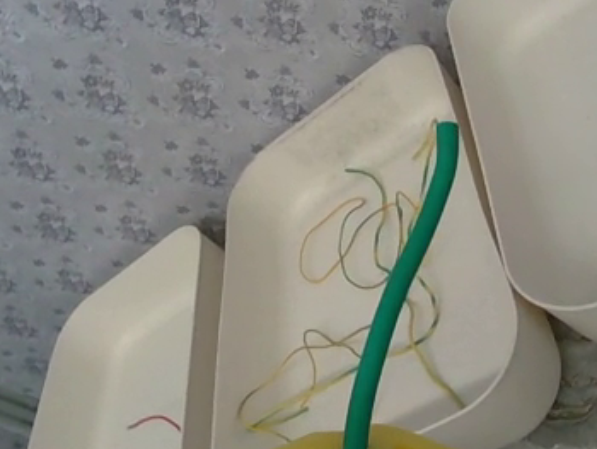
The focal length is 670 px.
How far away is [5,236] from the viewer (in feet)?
2.478

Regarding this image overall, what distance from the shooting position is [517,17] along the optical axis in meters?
0.583

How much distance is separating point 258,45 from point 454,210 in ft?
0.775

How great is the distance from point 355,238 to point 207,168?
18.5 centimetres

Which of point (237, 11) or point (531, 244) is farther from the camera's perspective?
point (237, 11)

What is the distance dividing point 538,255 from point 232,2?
1.119 ft

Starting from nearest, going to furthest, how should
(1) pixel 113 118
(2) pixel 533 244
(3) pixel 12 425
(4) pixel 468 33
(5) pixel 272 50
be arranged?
(2) pixel 533 244 < (4) pixel 468 33 < (5) pixel 272 50 < (1) pixel 113 118 < (3) pixel 12 425

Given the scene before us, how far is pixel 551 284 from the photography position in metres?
0.415

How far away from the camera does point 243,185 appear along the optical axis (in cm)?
68.2

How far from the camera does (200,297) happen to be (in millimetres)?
628

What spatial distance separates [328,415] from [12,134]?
408 mm

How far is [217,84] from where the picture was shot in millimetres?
639

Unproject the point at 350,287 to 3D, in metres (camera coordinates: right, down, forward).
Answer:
(0.047, 0.056, 0.592)

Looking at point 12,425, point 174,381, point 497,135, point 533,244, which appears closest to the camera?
point 533,244

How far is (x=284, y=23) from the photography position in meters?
0.600

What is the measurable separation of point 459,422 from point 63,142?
48.5 cm

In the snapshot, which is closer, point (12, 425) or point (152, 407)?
point (152, 407)

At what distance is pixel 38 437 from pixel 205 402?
257 millimetres

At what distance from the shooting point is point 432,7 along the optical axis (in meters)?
0.597

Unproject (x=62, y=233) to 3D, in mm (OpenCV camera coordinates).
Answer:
(-261, 9, 756)

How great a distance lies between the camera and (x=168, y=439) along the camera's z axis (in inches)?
26.40

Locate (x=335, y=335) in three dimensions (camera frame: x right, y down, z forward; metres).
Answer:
(0.032, 0.095, 0.573)

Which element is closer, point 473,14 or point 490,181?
point 490,181
